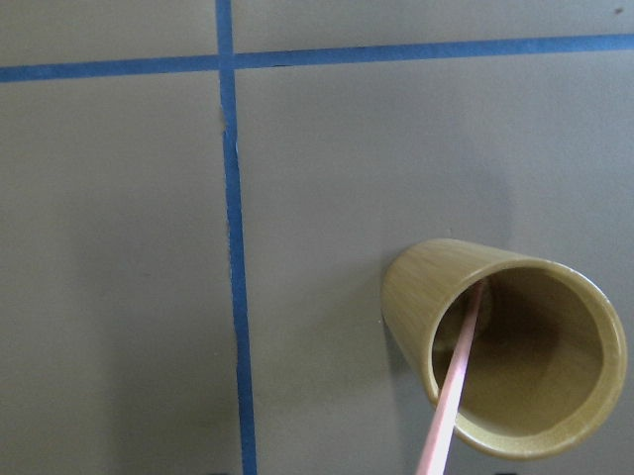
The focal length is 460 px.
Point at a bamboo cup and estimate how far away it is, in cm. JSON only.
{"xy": [416, 297], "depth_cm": 21.5}
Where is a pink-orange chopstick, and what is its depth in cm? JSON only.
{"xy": [458, 371], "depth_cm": 19.6}
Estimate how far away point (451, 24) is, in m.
0.299
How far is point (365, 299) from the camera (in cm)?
31.0
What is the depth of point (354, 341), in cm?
31.2
